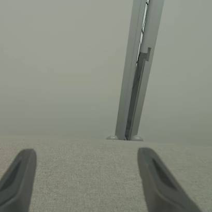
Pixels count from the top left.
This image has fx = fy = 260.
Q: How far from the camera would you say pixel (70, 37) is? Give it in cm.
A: Roughly 65 centimeters from the viewpoint.
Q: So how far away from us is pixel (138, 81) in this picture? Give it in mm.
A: 725 millimeters or so.
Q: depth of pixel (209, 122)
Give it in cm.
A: 77 centimeters from the camera.
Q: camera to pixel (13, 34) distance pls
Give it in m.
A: 0.64 meters or so.
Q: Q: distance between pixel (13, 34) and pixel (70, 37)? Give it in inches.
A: My estimate is 6 inches.
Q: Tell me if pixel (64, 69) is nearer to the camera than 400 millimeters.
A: no
